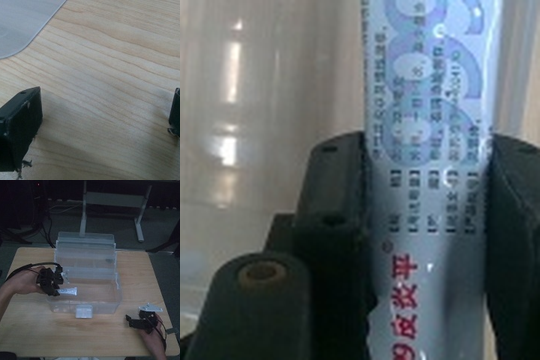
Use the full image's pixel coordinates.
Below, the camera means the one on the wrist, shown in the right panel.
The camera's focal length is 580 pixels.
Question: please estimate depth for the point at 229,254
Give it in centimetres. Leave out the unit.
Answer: 27.7

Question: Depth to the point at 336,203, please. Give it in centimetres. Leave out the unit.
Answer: 8.4

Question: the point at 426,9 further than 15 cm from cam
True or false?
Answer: false

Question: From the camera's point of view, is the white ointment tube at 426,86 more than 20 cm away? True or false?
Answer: false

